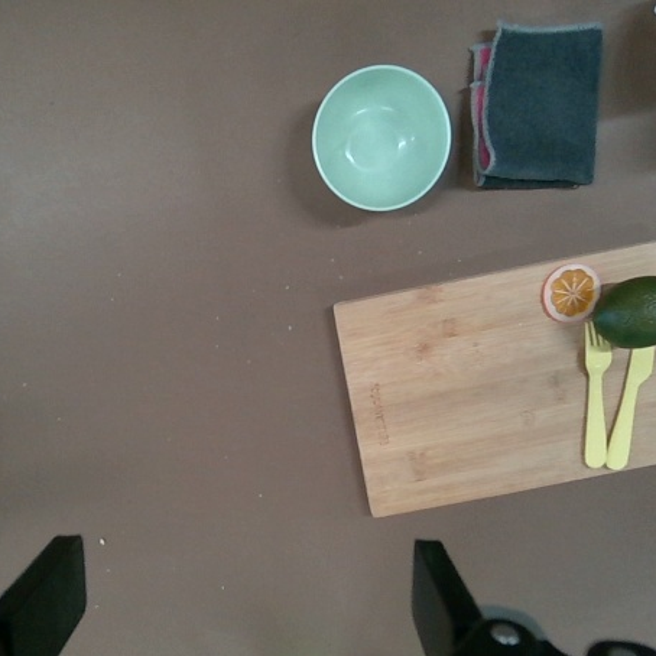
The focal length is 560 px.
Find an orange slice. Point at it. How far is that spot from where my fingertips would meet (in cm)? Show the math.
Where the fingertips would meet: pixel (254, 552), depth ≈ 16.4 cm
Orange slice: pixel (572, 291), depth ≈ 54.5 cm
Forward = object depth − fingertip depth = 54.5 − 16.4 = 38.1 cm
Right of the fingertips ≈ 28.7 cm
Down from the fingertips ≈ -11.7 cm
Distance = √(forward² + right² + down²) = √(38.1² + 28.7² + (-11.7)²) = 49.1 cm
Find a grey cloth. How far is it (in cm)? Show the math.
Location: (535, 103)
Edges: (470, 105), (598, 107)
Apparent span = √((598 − 470)² + (107 − 105)²) = 128 px
True span ≈ 11.9 cm
Depth = focal length × true span / apparent span = 560 × 11.9 / 128 = 52.1 cm
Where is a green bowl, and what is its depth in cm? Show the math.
Location: (382, 136)
Edges: (382, 65), (382, 211)
Apparent span = 211 − 65 = 146 px
True span ≈ 12.1 cm
Depth = focal length × true span / apparent span = 560 × 12.1 / 146 = 46.4 cm
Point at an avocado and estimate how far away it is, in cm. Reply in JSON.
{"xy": [643, 309], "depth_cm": 49.6}
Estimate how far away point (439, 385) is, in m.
0.572
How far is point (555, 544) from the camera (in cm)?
62.5
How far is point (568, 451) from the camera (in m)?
0.588
